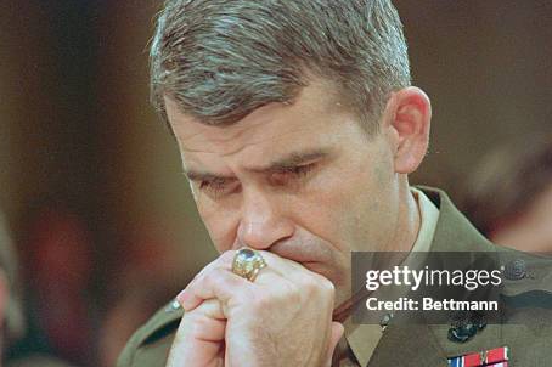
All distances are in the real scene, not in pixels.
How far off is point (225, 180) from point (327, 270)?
37 cm

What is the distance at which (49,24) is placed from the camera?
6.30 m

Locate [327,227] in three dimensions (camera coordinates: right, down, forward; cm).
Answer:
(14, 12, 591)

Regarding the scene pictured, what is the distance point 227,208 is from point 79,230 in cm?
55

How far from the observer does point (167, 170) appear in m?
6.20

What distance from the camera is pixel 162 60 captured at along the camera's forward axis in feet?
19.5

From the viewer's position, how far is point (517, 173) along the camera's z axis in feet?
20.3

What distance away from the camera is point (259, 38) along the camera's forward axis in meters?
5.64

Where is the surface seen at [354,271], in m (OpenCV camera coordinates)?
(0.21, 0.24, 6.06)

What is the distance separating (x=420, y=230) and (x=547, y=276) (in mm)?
370

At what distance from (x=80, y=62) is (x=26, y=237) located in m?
0.52

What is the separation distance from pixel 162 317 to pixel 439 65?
105 centimetres

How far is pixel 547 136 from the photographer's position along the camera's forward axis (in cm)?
619

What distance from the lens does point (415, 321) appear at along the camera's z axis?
6.13 m

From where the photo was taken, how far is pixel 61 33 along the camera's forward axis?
6.30m

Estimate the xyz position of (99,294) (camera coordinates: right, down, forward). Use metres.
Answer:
(-0.50, 0.31, 6.31)

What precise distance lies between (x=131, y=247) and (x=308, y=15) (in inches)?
38.1

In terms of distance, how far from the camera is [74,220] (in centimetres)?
629
